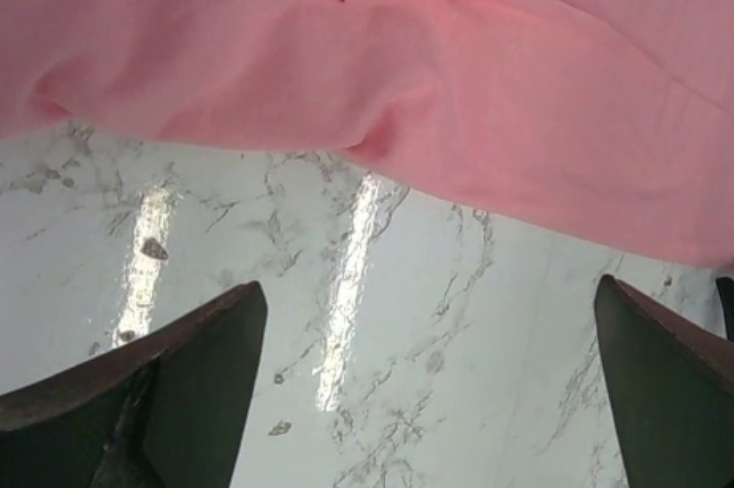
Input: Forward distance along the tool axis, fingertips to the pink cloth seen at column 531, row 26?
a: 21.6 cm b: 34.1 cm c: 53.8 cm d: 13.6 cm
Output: a
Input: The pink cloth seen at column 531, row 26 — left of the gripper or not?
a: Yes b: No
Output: b
